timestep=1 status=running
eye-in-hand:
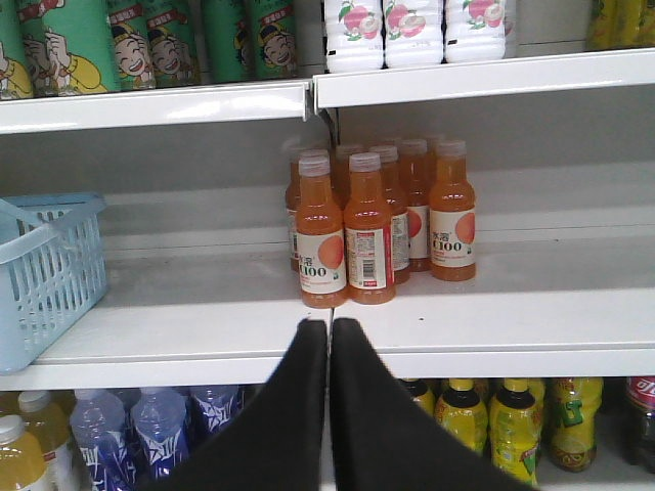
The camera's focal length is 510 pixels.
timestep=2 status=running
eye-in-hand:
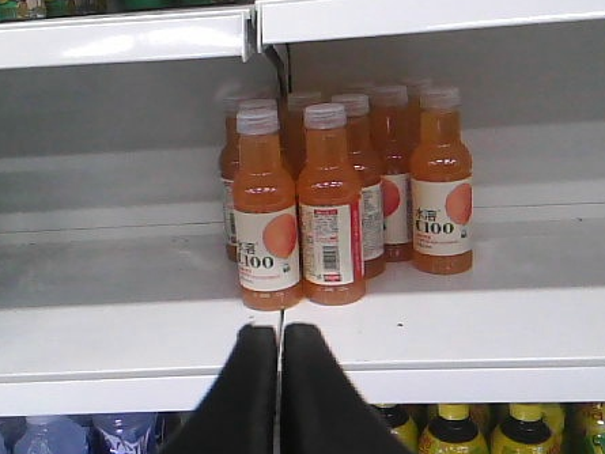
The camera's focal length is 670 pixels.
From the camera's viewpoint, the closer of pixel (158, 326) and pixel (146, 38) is pixel (146, 38).
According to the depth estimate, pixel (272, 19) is 0.465 m from the camera.
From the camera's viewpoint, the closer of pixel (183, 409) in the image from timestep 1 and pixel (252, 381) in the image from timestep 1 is pixel (252, 381) in the image from timestep 1.
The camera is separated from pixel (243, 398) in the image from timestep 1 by 0.840 m.
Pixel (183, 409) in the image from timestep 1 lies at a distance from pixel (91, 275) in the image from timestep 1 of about 0.232 m.
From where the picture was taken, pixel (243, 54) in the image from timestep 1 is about 0.751 m away.
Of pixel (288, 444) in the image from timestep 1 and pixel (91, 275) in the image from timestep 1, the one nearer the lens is pixel (288, 444) in the image from timestep 1.
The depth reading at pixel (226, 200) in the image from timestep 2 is 0.780 m.
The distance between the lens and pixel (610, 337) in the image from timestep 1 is 0.556 m.
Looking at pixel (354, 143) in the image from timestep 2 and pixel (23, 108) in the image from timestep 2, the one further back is pixel (23, 108) in the image from timestep 2.
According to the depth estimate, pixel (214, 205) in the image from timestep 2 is 0.892 m from the camera.
